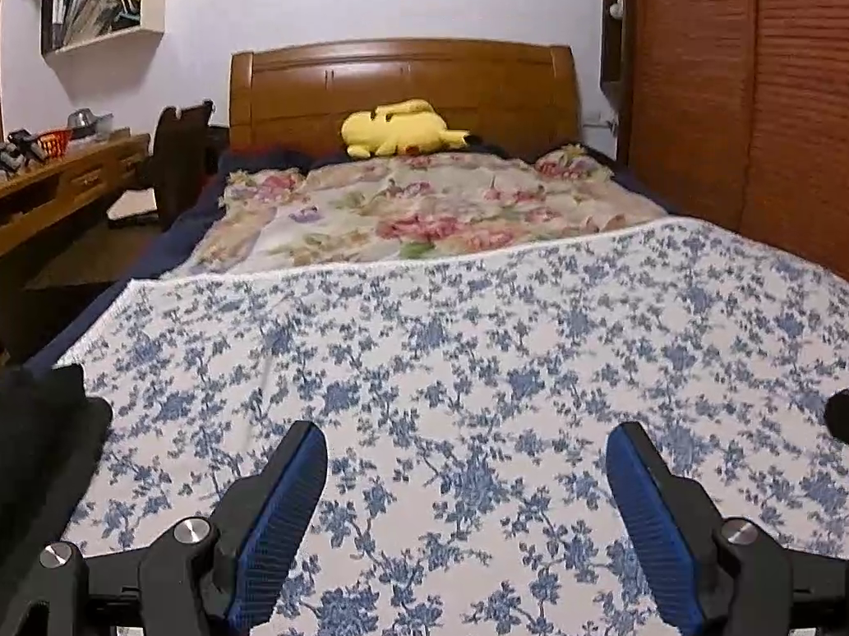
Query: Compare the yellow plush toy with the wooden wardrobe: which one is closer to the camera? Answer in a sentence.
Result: The nearer to the camera, of the yellow plush toy and the wooden wardrobe, is the wooden wardrobe.
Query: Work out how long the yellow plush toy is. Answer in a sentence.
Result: The estimated length of the yellow plush toy is 1.3 ft.
